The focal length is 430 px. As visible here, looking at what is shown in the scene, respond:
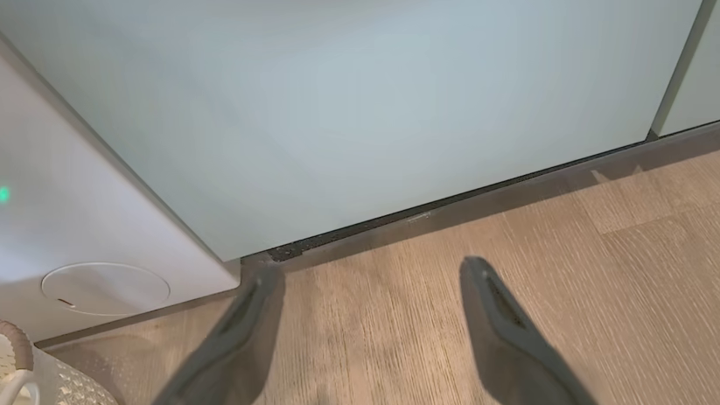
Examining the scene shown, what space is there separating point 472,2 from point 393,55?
5.4 centimetres

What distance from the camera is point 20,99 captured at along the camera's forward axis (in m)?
0.244

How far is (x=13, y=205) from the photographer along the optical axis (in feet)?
1.003

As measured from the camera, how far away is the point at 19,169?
28.2 centimetres

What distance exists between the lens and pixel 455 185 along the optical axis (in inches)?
15.10

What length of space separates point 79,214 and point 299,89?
19.7cm

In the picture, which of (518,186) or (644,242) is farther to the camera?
(518,186)

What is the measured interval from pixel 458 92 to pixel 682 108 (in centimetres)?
21.7

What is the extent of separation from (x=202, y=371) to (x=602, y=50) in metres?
0.323

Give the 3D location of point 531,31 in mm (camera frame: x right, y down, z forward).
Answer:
(109, -108, 273)

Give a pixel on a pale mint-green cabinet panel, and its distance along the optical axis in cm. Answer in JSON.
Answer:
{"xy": [339, 80], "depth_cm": 27.5}

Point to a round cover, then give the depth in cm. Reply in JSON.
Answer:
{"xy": [105, 289], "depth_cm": 41.4}

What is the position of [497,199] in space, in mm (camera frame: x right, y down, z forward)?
(156, -2, 485)

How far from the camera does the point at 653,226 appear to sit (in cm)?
42.5

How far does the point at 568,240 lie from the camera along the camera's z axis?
1.442 feet

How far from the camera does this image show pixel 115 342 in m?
0.481

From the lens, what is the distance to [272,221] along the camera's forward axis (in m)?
0.377

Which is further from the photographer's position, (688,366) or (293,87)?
(688,366)

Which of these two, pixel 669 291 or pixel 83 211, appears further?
pixel 669 291
